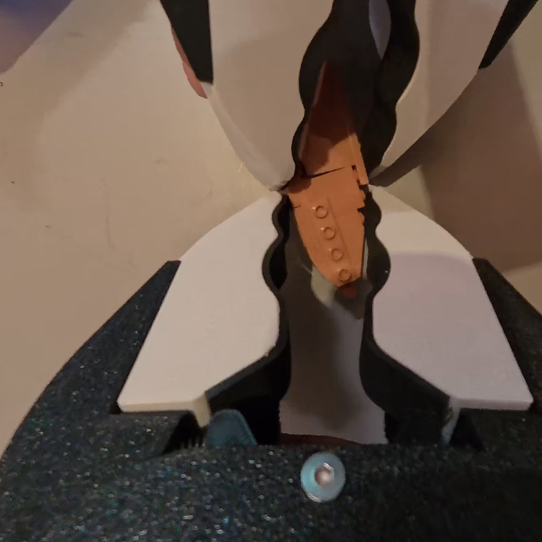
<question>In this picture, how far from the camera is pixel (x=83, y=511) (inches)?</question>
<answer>2.2 inches</answer>
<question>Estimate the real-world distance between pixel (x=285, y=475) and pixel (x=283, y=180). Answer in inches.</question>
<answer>3.4 inches</answer>
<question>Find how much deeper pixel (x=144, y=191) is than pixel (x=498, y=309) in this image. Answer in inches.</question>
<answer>3.5 inches</answer>
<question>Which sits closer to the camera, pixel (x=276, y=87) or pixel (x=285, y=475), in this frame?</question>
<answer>pixel (x=285, y=475)</answer>
